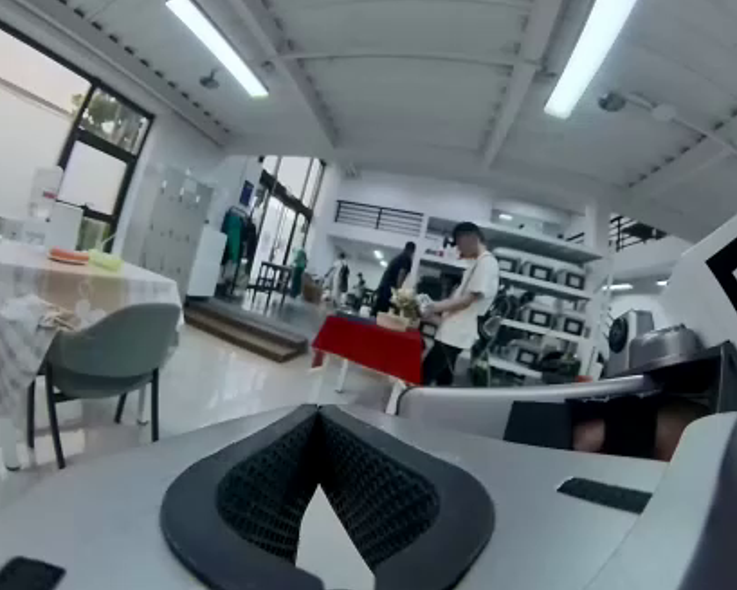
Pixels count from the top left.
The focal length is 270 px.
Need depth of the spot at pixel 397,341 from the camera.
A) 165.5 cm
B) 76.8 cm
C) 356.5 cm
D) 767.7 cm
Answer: A
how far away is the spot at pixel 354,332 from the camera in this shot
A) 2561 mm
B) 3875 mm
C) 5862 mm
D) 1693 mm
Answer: D
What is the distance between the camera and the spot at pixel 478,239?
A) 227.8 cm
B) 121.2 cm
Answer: A
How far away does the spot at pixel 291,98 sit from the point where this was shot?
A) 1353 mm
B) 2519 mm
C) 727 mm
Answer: B
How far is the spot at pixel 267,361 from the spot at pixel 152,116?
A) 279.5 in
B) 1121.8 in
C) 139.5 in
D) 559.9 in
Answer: C
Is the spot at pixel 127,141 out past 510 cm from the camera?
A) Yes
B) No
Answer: B
